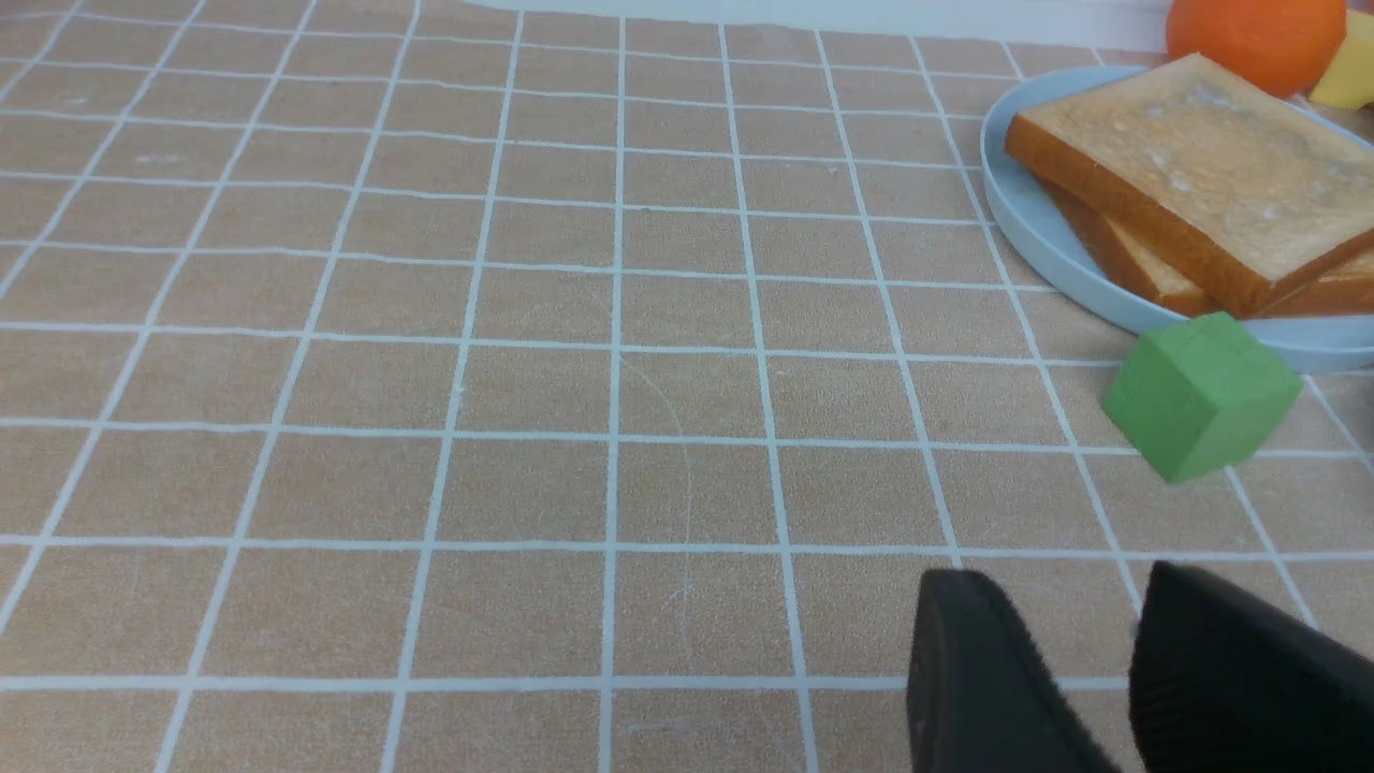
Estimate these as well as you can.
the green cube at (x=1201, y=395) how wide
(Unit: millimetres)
51 mm
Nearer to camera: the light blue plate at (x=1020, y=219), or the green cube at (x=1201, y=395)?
the green cube
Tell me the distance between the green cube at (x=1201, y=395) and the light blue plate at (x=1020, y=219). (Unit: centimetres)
10.2 cm
